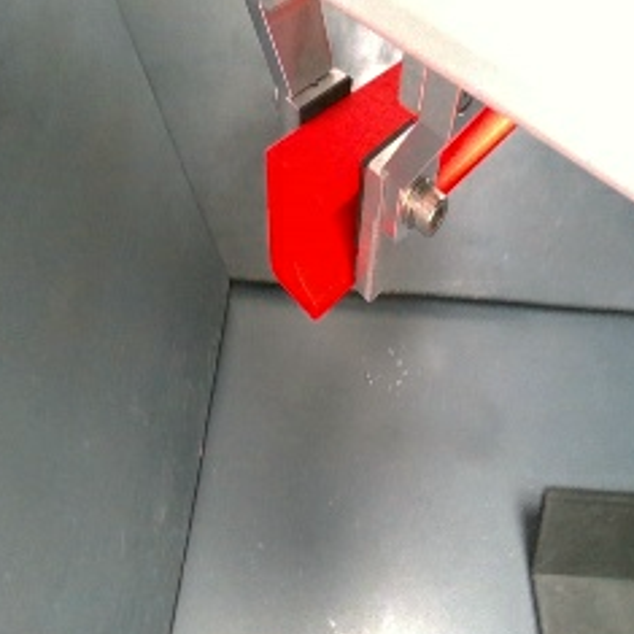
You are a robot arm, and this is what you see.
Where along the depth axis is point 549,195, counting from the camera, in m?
around 0.315 metres
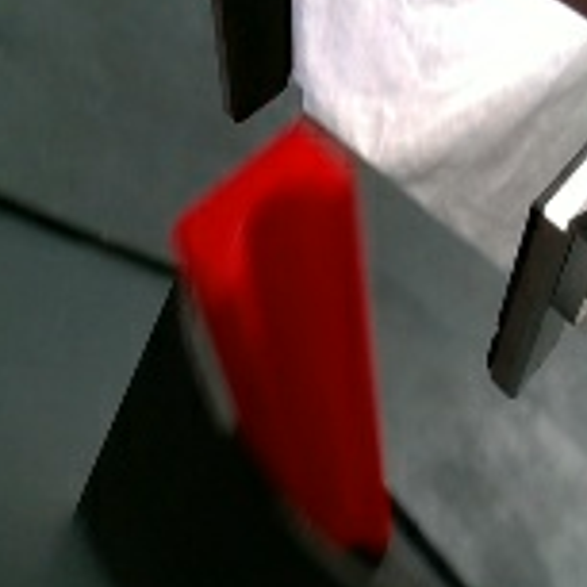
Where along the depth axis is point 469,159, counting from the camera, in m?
around 0.619 metres
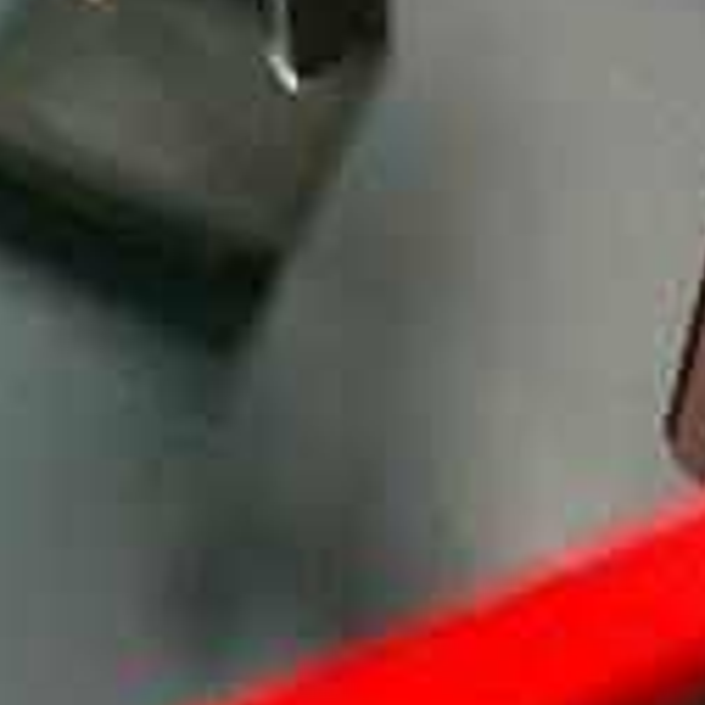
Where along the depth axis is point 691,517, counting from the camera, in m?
around 0.180 metres
